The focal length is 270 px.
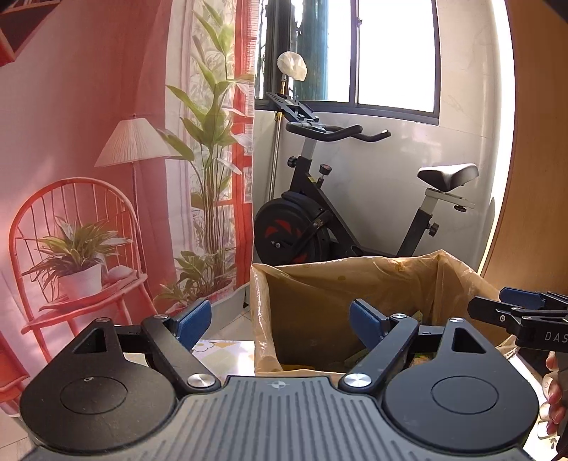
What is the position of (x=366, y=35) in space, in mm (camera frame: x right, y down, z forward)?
(483, -1125, 1081)

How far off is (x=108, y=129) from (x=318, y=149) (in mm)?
1078

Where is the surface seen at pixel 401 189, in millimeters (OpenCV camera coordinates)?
(572, -237, 1135)

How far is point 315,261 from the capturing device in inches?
48.65

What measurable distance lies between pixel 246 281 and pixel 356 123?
91.8 centimetres

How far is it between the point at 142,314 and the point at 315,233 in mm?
782

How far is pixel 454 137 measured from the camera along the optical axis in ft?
2.963

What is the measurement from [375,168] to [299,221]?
1.490 ft

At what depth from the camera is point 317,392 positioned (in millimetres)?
56

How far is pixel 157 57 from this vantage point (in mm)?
548

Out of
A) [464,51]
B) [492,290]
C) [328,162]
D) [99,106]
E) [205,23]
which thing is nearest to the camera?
[492,290]

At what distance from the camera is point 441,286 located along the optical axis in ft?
1.140

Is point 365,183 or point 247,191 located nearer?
point 247,191

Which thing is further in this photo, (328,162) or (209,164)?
(328,162)

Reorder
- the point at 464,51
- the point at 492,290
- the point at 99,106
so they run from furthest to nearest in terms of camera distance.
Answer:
the point at 464,51 → the point at 99,106 → the point at 492,290

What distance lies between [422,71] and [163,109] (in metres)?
1.185

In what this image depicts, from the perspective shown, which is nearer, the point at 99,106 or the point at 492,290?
the point at 492,290

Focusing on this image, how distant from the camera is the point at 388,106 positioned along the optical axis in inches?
45.90

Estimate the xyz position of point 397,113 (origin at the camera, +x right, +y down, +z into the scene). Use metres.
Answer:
(0.585, -0.625, 1.112)

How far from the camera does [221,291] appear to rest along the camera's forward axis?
3.445ft

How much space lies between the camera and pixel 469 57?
28.24 inches

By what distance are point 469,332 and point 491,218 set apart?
0.808 meters

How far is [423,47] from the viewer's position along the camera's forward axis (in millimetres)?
905
